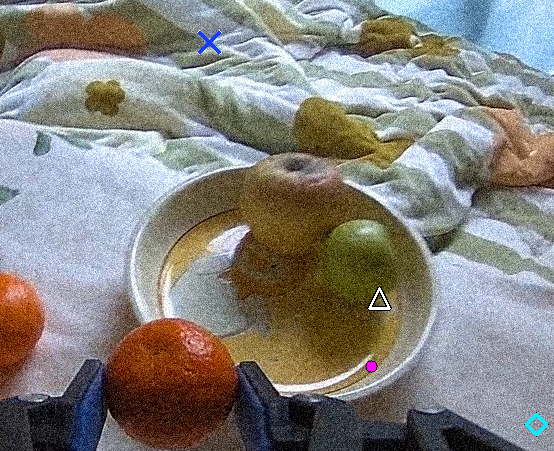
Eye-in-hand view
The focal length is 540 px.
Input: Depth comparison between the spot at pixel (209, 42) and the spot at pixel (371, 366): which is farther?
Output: the spot at pixel (209, 42)
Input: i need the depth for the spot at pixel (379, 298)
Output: 33.3 cm
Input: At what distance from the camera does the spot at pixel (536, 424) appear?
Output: 30.5 cm
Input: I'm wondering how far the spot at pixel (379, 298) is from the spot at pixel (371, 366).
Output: 4.3 cm
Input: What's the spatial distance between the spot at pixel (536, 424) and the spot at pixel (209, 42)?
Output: 82.5 cm
